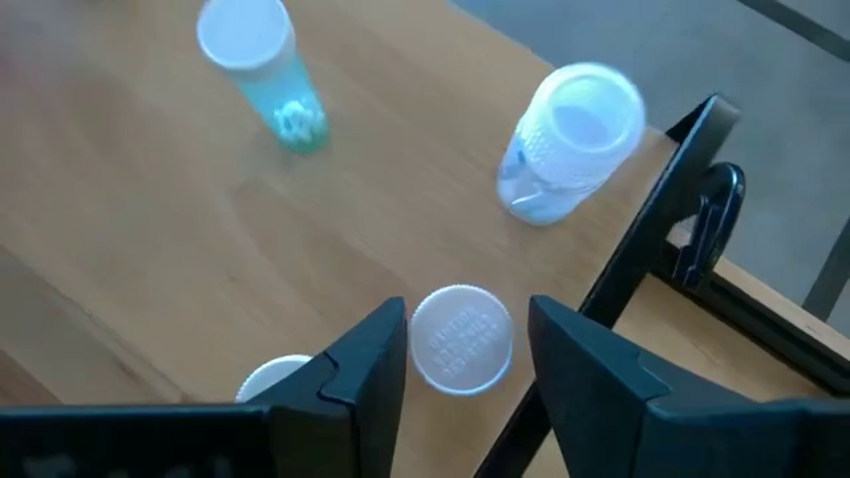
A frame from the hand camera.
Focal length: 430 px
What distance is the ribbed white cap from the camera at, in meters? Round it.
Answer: 0.12 metres or so.
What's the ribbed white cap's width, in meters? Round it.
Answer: Somewhere near 0.03 metres.
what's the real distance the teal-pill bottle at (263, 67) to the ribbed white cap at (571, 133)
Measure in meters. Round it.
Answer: Around 0.09 metres.
